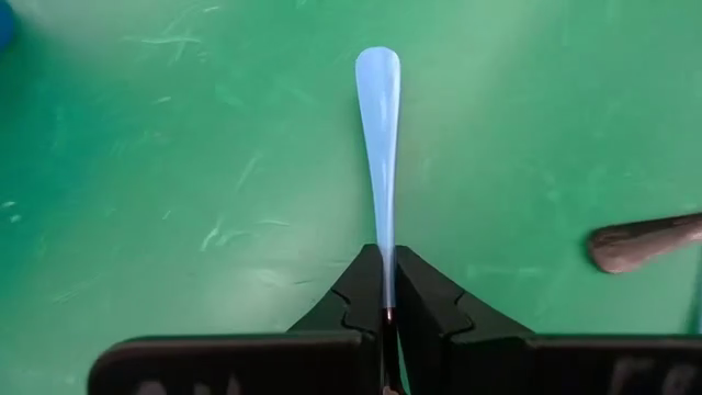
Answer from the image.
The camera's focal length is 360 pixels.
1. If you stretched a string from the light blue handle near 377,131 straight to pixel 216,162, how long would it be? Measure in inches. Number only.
2.4
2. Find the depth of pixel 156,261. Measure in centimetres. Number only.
11.8
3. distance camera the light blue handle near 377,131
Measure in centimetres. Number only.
13.5
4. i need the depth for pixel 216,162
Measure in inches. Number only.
5.2
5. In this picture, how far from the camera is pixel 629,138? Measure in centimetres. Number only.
15.1
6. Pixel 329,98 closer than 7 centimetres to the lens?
No.
